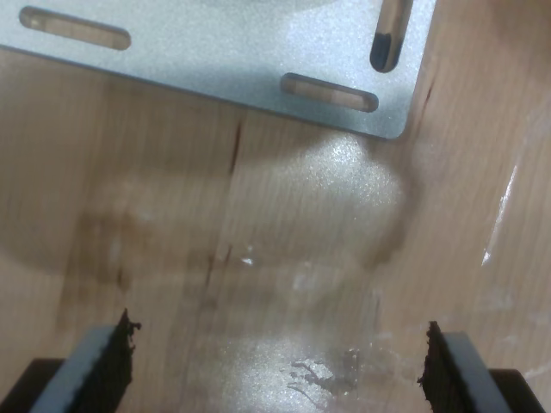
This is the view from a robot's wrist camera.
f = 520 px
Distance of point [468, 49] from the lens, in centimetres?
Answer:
18.2 cm
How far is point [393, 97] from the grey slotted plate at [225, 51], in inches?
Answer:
2.3 in
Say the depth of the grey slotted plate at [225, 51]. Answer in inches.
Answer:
6.8 in
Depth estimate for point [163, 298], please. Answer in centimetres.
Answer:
18.2 cm
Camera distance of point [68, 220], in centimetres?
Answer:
17.6 cm
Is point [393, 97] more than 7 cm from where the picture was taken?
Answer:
yes
